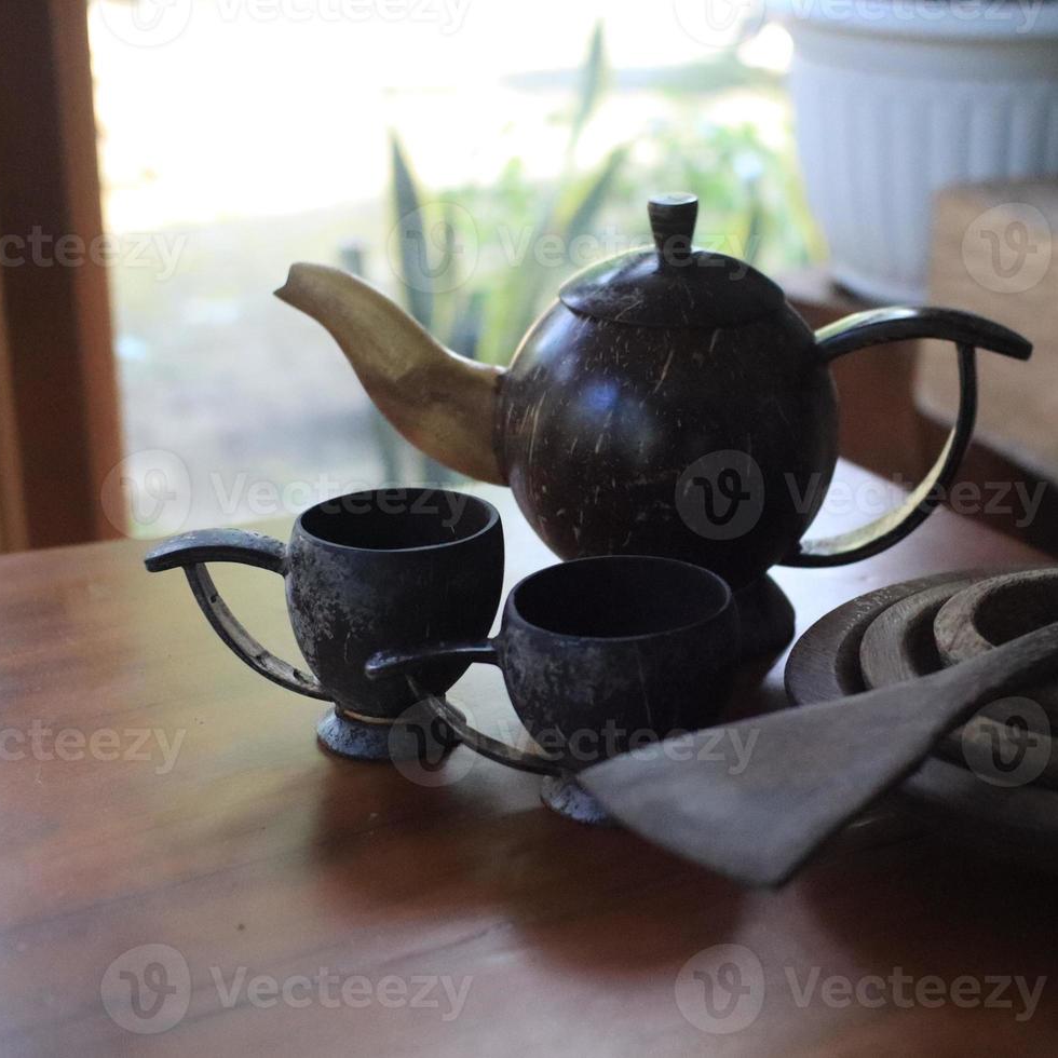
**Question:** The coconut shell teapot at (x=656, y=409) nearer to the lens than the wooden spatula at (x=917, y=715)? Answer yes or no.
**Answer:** no

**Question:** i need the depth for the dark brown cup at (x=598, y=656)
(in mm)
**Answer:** 763 mm

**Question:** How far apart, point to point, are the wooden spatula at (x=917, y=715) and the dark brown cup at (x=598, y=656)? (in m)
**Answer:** 0.105 m

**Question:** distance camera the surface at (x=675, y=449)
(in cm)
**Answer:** 86.7 cm

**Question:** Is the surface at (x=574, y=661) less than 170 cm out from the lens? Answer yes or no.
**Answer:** yes

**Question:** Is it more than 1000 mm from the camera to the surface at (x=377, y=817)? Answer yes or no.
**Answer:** no

